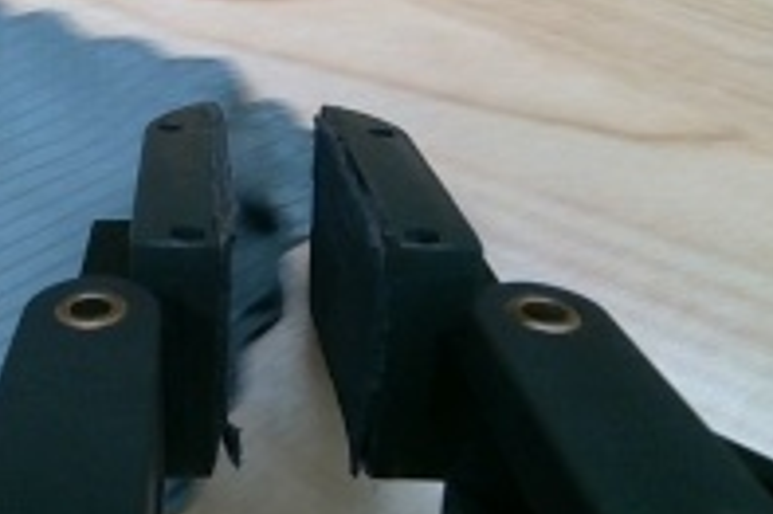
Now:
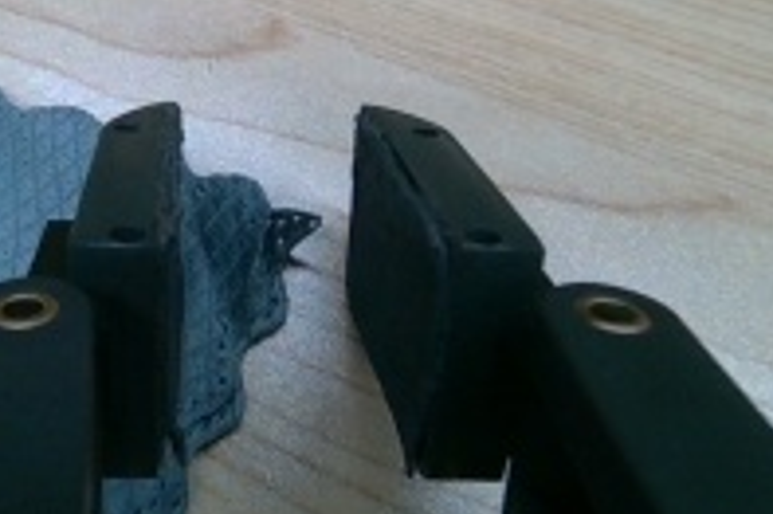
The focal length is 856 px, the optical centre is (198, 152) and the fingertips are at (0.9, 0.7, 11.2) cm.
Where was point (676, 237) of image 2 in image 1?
[692, 163]
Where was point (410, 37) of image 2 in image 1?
out of view
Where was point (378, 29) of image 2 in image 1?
out of view
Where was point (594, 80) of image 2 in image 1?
[615, 27]
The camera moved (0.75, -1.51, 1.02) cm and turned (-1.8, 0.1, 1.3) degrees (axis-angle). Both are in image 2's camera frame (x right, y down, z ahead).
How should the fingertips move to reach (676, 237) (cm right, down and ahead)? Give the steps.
In image 1: (692, 163)
Lens distortion: small
Without the rotation = (692, 163) rotated by (1.8, -0.1, -1.3) degrees = (690, 125)
Parallax in y = 125 - 237 = -112 px
Pixels from centre = 125 - 152 = -27 px
Depth = (focal length × move down - pixels from centre × move ahead) / parallax = (856 × (-1.51) - (-27) × 1.02) / (-112) = (-1292.56 - (-27.54)) / (-112) = -1265.02 / (-112) = 11.3 cm
Right of the camera = (x - centre x) × depth / focal length = (676 - 198) × 11.3 / 856 = 6.3 cm
Down from the camera = (y - centre y) × depth / focal length = (237 - 152) × 11.3 / 856 = 1.1 cm
From the fingertips = (right, down, depth) - fingertips = (6.3, 1.1, 11.3) - (0.9, 0.7, 11.2) = (5.4, 0.4, 0.1) cm
Between the fingers? no
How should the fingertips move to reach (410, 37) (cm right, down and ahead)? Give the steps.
In image 1: out of view, so can't triangulate
Depth by eye ≈ 12.9 cm
Right of the camera = (x - centre x) × depth / focal length = (410 - 198) × 12.9 / 856 = 3.2 cm
Down from the camera = (y - centre y) × depth / focal length = (37 - 152) × 12.9 / 856 = -1.7 cm
From the fingertips = (right, down, depth) - fingertips = (3.2, -1.7, 12.9) - (0.9, 0.7, 11.2) = (2.3, -2.4, 1.7) cm
Between the fingers? no
